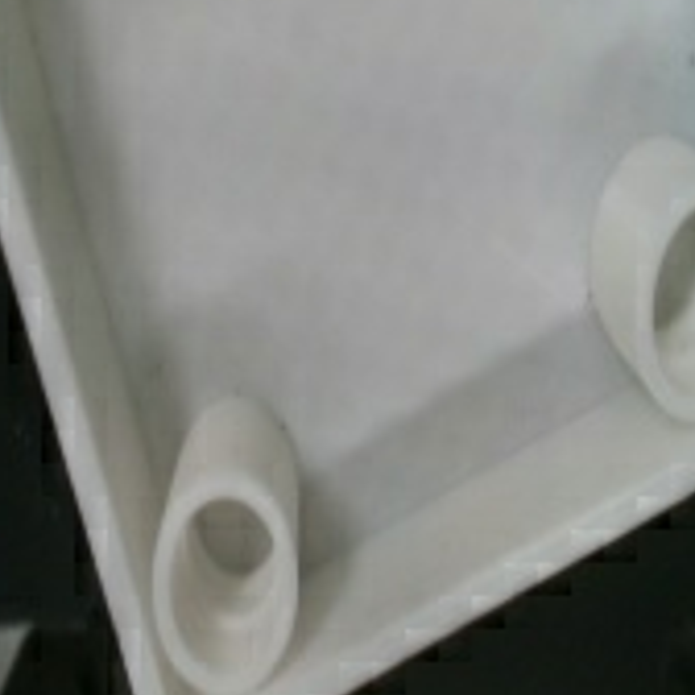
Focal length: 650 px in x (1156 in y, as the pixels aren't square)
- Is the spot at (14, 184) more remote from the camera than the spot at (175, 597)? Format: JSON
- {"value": false}
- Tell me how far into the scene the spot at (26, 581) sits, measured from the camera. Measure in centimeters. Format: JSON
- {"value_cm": 17.7}
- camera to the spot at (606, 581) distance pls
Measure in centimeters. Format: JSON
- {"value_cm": 18.9}
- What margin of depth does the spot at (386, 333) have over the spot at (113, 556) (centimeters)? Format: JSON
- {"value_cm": 2.4}
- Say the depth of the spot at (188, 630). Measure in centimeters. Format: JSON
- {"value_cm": 15.4}
